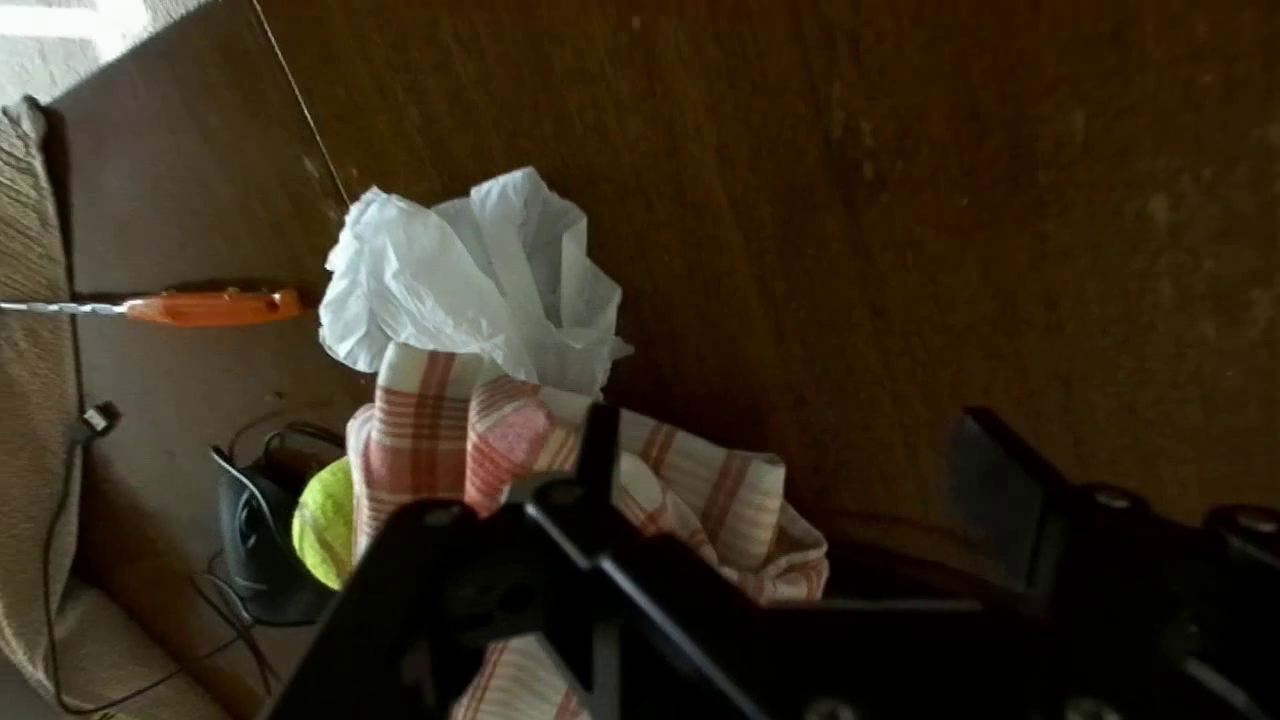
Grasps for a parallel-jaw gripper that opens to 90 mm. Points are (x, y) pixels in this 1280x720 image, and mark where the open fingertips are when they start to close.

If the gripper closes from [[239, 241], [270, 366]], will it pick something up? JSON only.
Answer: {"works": true}

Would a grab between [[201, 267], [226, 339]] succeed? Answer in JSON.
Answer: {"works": true}

